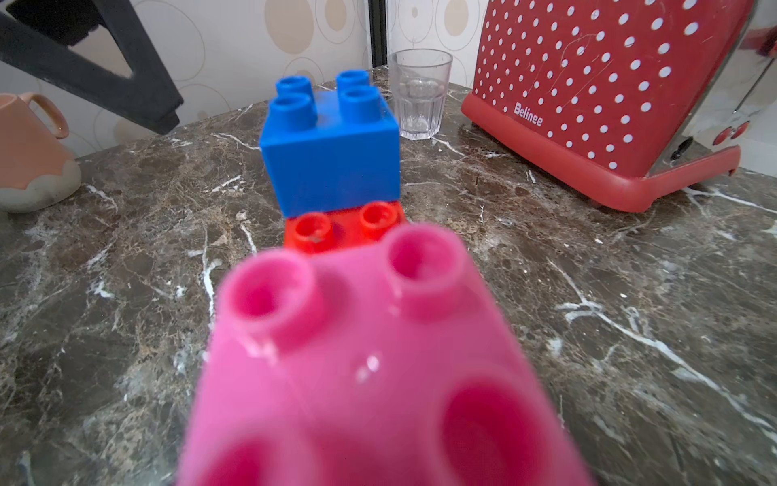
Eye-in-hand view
Please report the up or down distance, in the wrist camera image, between the gripper's pointing line and the small blue brick seen at 332,155. (in cm)
A correction of 7.6 cm up.

Sideways distance, fingertips to the small blue brick seen at 332,155? (in cm)
Around 1.3 cm left.

Camera-to-small blue brick seen at 332,155 range? (in cm)
Around 6.3 cm.

